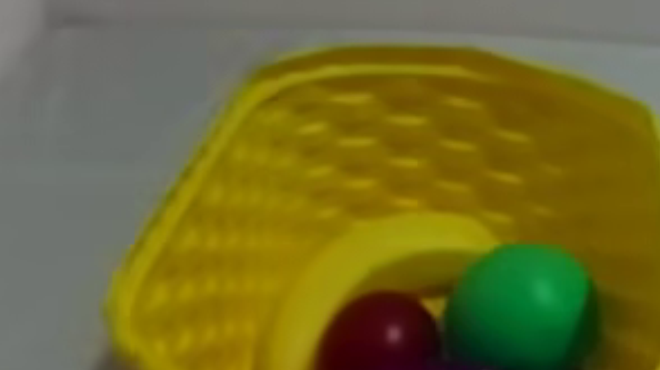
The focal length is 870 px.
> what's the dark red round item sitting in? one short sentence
The dark red round item is in a yellow basket.
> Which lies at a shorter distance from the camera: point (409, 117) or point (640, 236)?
point (640, 236)
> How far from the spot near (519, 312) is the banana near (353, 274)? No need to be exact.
It's about 86 millimeters.
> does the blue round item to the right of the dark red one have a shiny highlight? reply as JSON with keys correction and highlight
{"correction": "the round item is green, not blue", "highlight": true}
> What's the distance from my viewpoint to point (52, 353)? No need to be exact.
Approximately 383 millimeters.
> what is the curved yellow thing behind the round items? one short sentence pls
It looks like a banana.
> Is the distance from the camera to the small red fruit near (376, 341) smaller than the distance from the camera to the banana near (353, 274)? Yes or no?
Yes.
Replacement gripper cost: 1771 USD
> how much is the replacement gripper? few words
1771 USD
